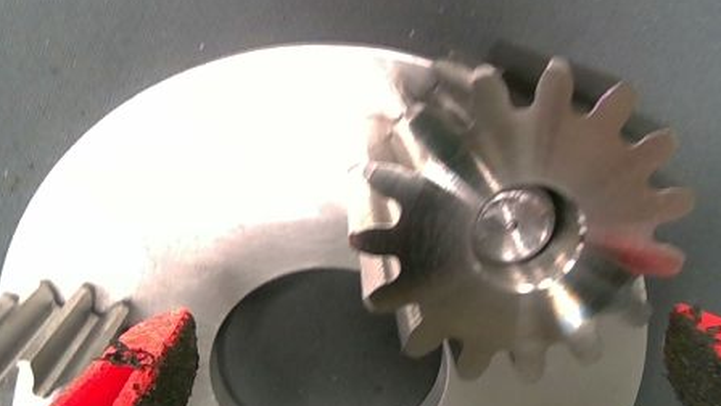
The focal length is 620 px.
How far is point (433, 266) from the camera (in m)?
0.087
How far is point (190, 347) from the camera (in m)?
0.100
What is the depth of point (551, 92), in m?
0.082
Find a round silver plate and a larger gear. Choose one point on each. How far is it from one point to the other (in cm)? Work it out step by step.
Round silver plate: at (206, 190), depth ≈ 11.1 cm
Larger gear: at (507, 227), depth ≈ 8.7 cm
Gap in the image plane ≈ 4.9 cm
Depth gap = 11.1 - 8.7 = 2.4 cm
Straight-line distance = sqrt(gap in the image plane^2 + depth gap^2) = sqrt(4.9^2 + 2.4^2) = 5.5 cm
